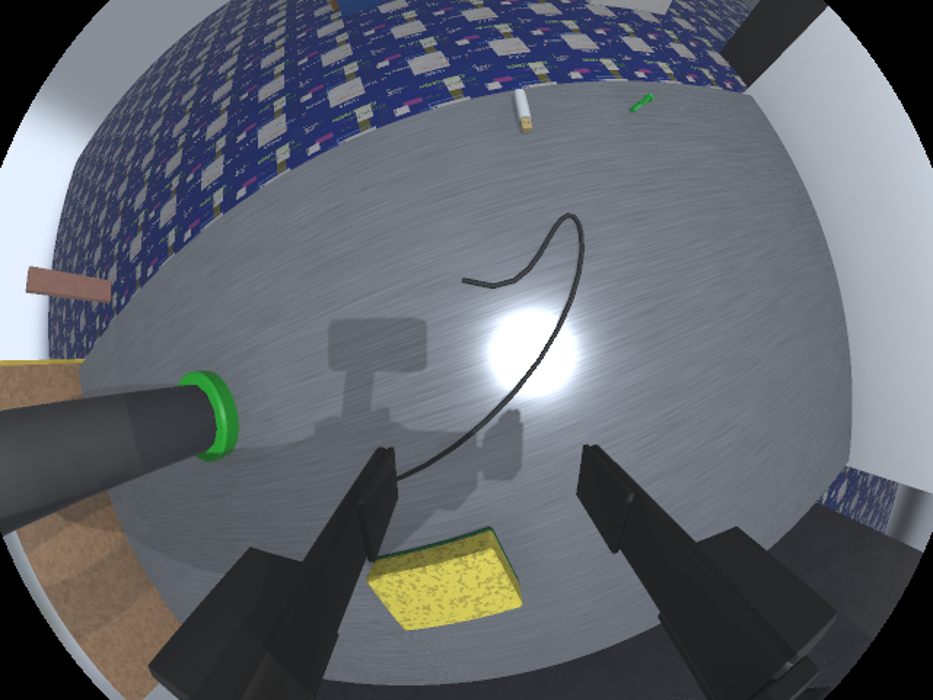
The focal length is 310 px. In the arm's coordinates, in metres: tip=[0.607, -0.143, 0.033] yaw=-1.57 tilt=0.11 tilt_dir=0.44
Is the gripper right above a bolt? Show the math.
Bolt: pixel (642, 102)
Where the gripper would land: (485, 419)
Gap right in the picture ≈ 0.163 m
Gap up in the picture ≈ 0.300 m
Picture right, in the arm's axes = (cos(yaw), sin(yaw)) = (cos(-1.57), sin(-1.57)) = (0.001, -1.000)
Picture up, in the arm's axes = (-sin(yaw), cos(yaw)) = (1.000, 0.001)
Move = gap right · picture right + gap up · picture up = 0.163 · (0.001, -1.000) + 0.300 · (1.000, 0.001) = (0.300, -0.163) m
New position = tip + move = (0.607, -0.143) + (0.300, -0.163) = (0.907, -0.306) m
Length of the move = √(0.300² + (-0.163)²) = 0.341 m
Lined up (within 0.02 m)? 0.341 ≥ 0.02, so no
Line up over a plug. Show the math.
Plug: pixel (522, 110)
Where the gripper would land: (485, 419)
Gap right in the picture ≈ 0.033 m
Gap up in the picture ≈ 0.255 m
Picture right, in the arm's axes = (cos(yaw), sin(yaw)) = (cos(-1.57), sin(-1.57)) = (0.001, -1.000)
Picture up, in the arm's axes = (-sin(yaw), cos(yaw)) = (1.000, 0.001)
Move = gap right · picture right + gap up · picture up = 0.033 · (0.001, -1.000) + 0.255 · (1.000, 0.001) = (0.255, -0.033) m
New position = tip + move = (0.607, -0.143) + (0.255, -0.033) = (0.862, -0.176) m
Length of the move = √(0.255² + (-0.033)²) = 0.257 m
Already lined up (within 0.02 m)? 0.257 ≥ 0.02, so no
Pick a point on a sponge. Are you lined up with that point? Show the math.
Sponge: pixel (446, 581)
Where the gripper would land: (485, 419)
Gap right in the picture ≈ -0.027 m
Gap up in the picture ≈ -0.124 m
Picture right, in the arm's axes = (cos(yaw), sin(yaw)) = (cos(-1.57), sin(-1.57)) = (0.001, -1.000)
Picture up, in the arm's axes = (-sin(yaw), cos(yaw)) = (1.000, 0.001)
Move = gap right · picture right + gap up · picture up = -0.027 · (0.001, -1.000) + (-0.124) · (1.000, 0.001) = (-0.124, 0.027) m
New position = tip + move = (0.607, -0.143) + (-0.124, 0.027) = (0.483, -0.116) m
Length of the move = √((-0.124)² + 0.027²) = 0.127 m
Lined up (within 0.02 m)? 0.127 ≥ 0.02, so no
